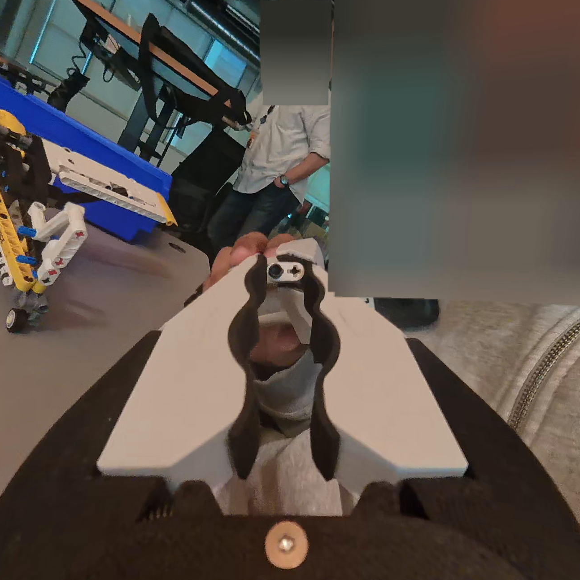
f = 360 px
Q1. Quick one: depth of the spot at (342, 490) in inches? Number only.
A1. 7.9

Q2. What's the camera depth reading for the spot at (235, 178) in inches? Number only.
A2. 93.1

Q3. Depth estimate for the spot at (260, 298), please. Answer in inches. Number only.
A3. 4.8

Q4. Depth-wise, which is further back, the spot at (139, 297) or the spot at (264, 158)?
A4. spot at (264, 158)

Q5. Depth estimate for the spot at (355, 483), please. Answer in inches. Number only.
A5. 2.8

Q6. How far is the spot at (133, 193) from me, looking through this camera in inches? Number only.
A6. 14.1

Q7. Straight-line distance, the spot at (260, 298) to the spot at (133, 193) in inches? Number only.
A7. 11.6

Q8. How far apart, point to point, are the spot at (355, 483) and the spot at (264, 158) in inches? Number only.
A8. 84.9

